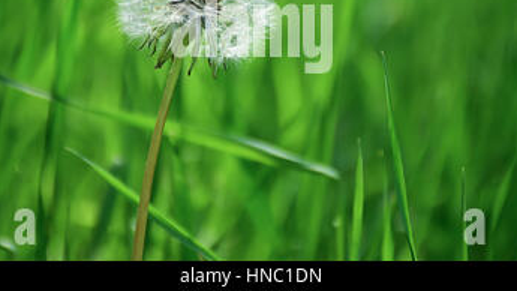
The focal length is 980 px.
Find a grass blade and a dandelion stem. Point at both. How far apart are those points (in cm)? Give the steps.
Grass blade: at (177, 131), depth ≈ 31.9 cm
Dandelion stem: at (153, 161), depth ≈ 24.5 cm
Gap across the image ≈ 0.2 cm
Depth gap = 31.9 - 24.5 = 7.4 cm
Total distance = √(gap across the image² + depth gap²) = √(0.2² + 7.4²) = 7.4 cm
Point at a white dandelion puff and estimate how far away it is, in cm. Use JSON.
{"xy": [194, 0], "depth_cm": 26.2}
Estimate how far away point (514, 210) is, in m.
0.361
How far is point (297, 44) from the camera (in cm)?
42.2
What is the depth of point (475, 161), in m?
0.407
